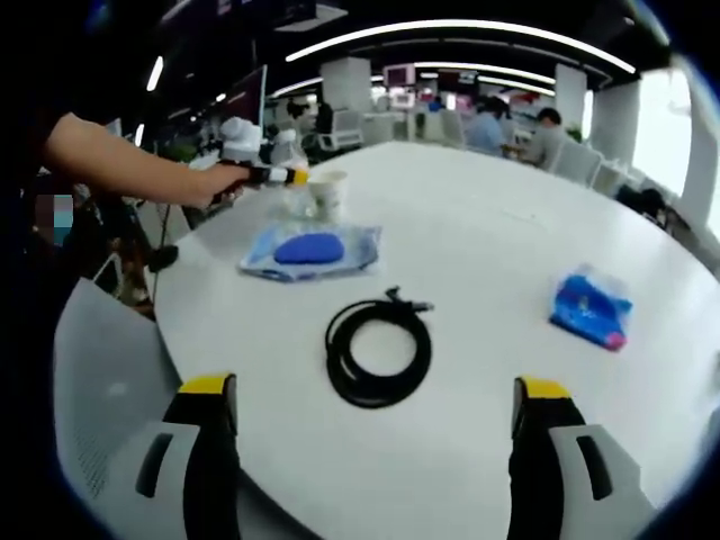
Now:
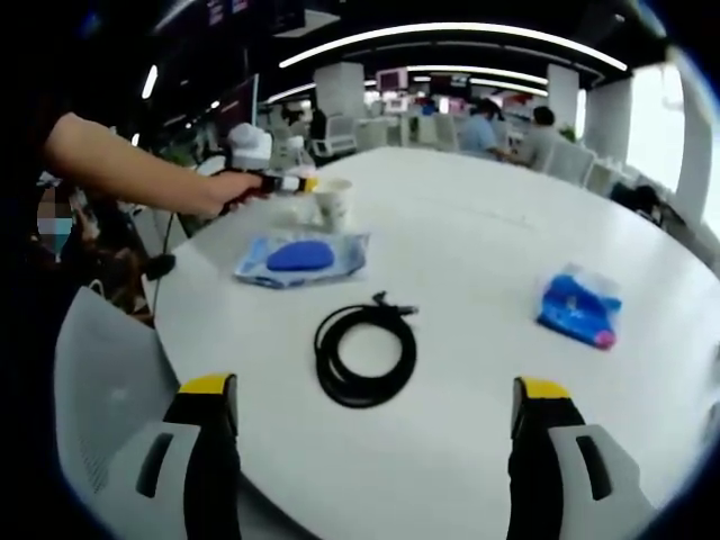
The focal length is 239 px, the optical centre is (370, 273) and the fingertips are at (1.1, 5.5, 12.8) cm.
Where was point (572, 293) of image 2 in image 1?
[584, 293]
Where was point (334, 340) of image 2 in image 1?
[346, 336]
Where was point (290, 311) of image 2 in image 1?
[299, 305]
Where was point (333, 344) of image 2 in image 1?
[345, 341]
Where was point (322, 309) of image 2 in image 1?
[333, 304]
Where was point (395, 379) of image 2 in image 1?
[409, 378]
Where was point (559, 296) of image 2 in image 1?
[572, 296]
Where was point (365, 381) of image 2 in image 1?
[378, 380]
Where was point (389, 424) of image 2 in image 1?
[398, 425]
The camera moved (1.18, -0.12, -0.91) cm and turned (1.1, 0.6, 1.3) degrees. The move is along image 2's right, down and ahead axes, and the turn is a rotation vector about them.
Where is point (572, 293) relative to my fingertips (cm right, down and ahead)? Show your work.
Same point in image 1: (584, 293)
Lens distortion: too large to triangulate
Depth: about 22.4 cm
Right of the camera: about 25.8 cm
Down from the camera: about 2.5 cm
Offset = (right, down, depth) - fingertips = (25.8, 2.5, 22.4) - (1.1, 5.5, 12.8) = (24.7, -3.0, 9.6) cm
If I closed now, would that point be between the fingertips? no
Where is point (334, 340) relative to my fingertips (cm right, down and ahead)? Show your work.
Same point in image 1: (346, 336)
Lens distortion: small
Corrected for the turn = (346, 336) rotated by (-1.1, -0.6, -1.3) degrees = (345, 342)
Shift in x = 345 - 334 = 11 px
Pixels from centre = 345 - 370 = -25 px
Depth = (focal length * move right - pixels from centre * move ahead) / shift = (239 * 1.18 - (-25) * (-0.91)) / 11 = (282.02 - 22.75) / 11 = 259.27 / 11 = 23.6 cm
Right of the camera: about -3.7 cm
Down from the camera: about 6.8 cm
Offset = (right, down, depth) - fingertips = (-3.7, 6.8, 23.6) - (1.1, 5.5, 12.8) = (-4.8, 1.3, 10.8) cm
If I closed now, would that point be between the fingertips? no
